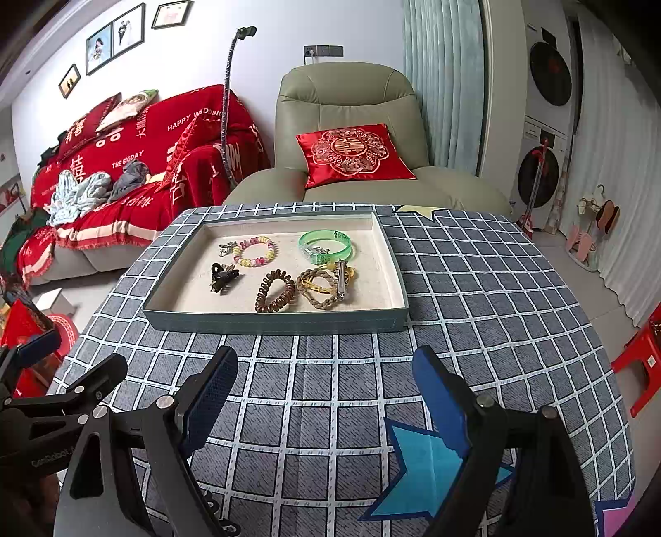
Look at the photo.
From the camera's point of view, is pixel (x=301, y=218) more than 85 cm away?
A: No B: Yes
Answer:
A
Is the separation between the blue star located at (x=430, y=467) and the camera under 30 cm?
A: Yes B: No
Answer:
A
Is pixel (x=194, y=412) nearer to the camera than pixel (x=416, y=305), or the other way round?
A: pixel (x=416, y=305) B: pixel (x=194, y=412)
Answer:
B
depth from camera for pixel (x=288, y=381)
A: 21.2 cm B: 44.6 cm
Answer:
A
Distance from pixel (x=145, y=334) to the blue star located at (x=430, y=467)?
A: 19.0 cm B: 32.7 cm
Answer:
B
